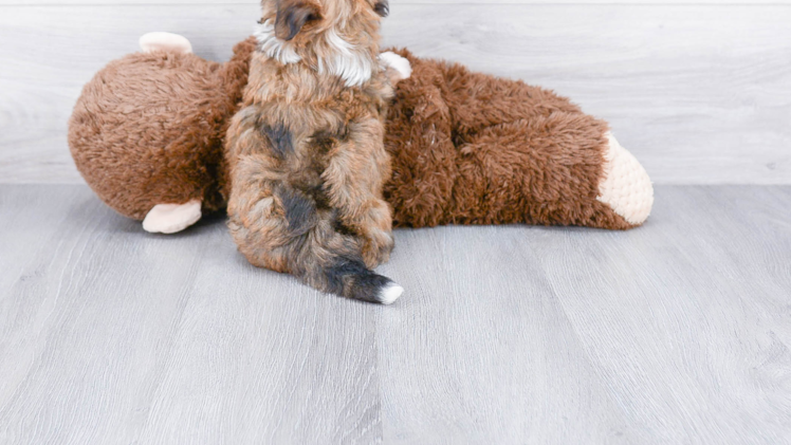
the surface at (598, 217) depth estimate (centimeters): 76.7
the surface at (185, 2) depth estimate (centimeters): 83.2
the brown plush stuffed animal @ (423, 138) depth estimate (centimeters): 76.5
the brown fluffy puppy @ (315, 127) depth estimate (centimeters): 70.2
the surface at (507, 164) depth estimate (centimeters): 76.4
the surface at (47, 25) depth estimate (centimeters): 84.2
